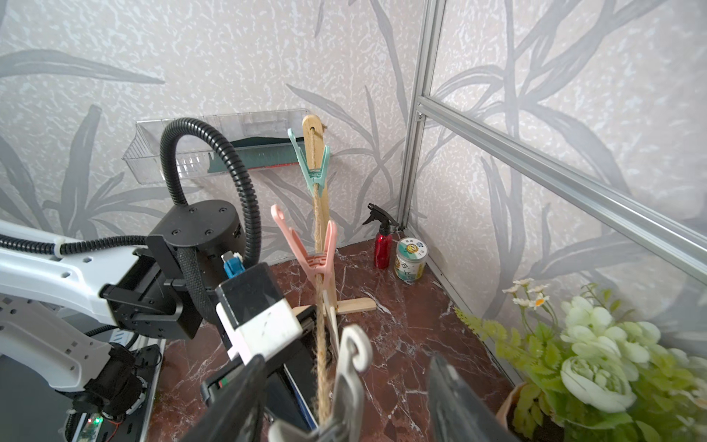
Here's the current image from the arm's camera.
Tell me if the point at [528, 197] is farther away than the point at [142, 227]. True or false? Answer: false
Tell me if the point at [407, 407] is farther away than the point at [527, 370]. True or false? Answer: true
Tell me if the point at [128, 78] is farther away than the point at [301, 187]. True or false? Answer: false
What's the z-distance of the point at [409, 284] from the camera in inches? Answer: roughly 27.5 inches
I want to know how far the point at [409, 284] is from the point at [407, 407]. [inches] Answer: roughly 11.1 inches
